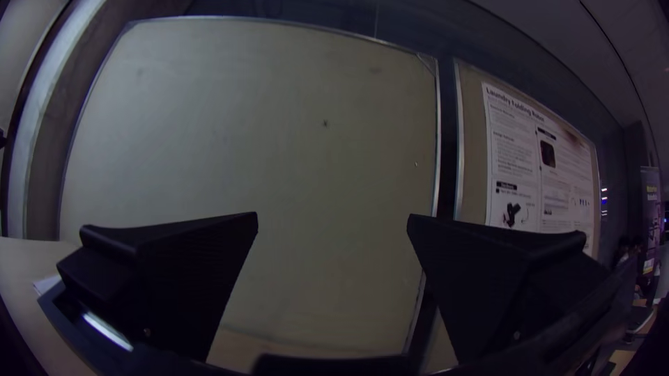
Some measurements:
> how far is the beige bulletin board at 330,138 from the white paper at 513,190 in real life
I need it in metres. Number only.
0.710
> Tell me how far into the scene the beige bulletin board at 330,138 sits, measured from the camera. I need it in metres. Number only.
0.715
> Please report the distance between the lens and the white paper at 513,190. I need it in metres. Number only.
0.708
